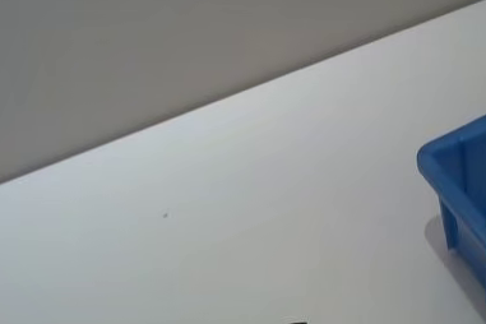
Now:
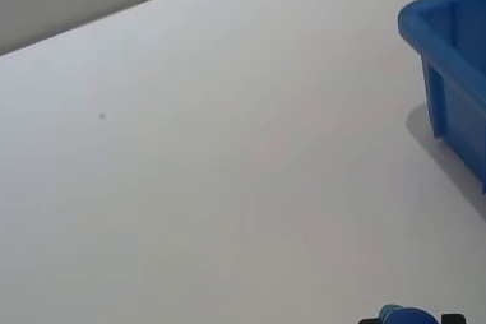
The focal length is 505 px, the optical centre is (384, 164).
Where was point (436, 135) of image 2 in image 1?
[450, 247]
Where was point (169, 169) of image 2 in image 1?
[219, 265]
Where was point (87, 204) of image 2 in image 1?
[150, 295]
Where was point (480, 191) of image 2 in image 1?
[484, 300]
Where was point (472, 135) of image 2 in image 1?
[477, 254]
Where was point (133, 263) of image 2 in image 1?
out of view
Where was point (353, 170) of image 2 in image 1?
[377, 274]
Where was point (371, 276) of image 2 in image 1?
out of view
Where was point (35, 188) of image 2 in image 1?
[107, 277]
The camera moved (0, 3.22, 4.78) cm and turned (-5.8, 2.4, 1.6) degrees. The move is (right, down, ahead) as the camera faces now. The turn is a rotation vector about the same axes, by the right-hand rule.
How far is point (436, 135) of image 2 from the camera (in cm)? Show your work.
In image 1: (450, 247)
Lens distortion: small
Without the rotation = (450, 247) rotated by (5.8, -2.4, -1.6) degrees = (430, 193)
Parallax in y = 193 - 135 = 58 px
Pixels from centre = 193 - 164 = 29 px
Depth = (focal length * move down - pixels from centre * move ahead) / parallax = (505 * 3.22 - 29 * 4.78) / 58 = (1626.1 - 138.62) / 58 = 1487.48 / 58 = 25.6 cm
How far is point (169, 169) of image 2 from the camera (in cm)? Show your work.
In image 1: (219, 265)
Lens distortion: small
Without the rotation = (219, 265) rotated by (5.8, -2.4, -1.6) degrees = (200, 219)
Parallax in y = 219 - 169 = 50 px
Pixels from centre = 219 - 164 = 55 px
Depth = (focal length * move down - pixels from centre * move ahead) / parallax = (505 * 3.22 - 55 * 4.78) / 50 = (1626.1 - 262.9) / 50 = 1363.2 / 50 = 27.3 cm
